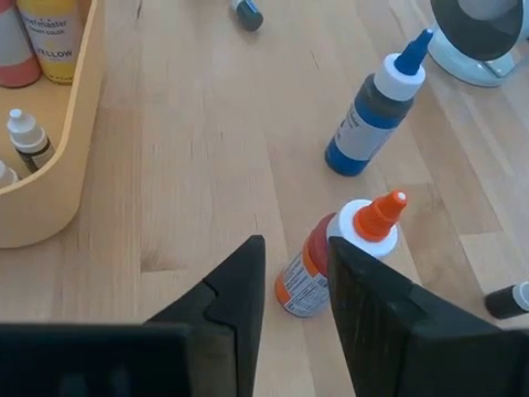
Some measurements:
Which side, left or right, should the arm veer to avoid clipping the blue-capped bottle at (376, 105)?
Answer: left
If the gripper moved sideways into the blue-capped bottle at (376, 105), which side of the gripper, left or right, would lead into the contact, as the camera sees it?
Answer: right
